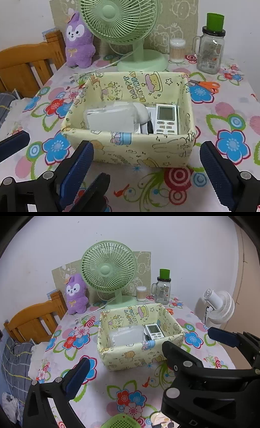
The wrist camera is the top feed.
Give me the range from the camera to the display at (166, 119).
Around 299 millimeters.

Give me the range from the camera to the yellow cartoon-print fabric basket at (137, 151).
Around 217 millimeters.

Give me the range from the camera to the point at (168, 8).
Around 459 millimeters.

